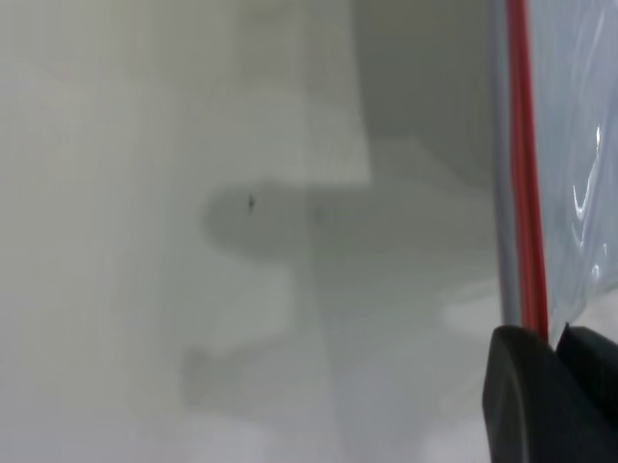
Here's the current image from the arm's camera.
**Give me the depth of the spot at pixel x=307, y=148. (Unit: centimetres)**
25.2 centimetres

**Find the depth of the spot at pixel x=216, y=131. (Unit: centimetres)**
25.1 centimetres

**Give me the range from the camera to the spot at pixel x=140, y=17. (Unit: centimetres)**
25.1 centimetres

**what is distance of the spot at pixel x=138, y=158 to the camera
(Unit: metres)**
0.251 metres

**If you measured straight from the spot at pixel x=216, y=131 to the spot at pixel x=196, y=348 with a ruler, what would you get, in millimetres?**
93 millimetres

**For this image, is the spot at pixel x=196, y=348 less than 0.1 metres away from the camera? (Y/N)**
N

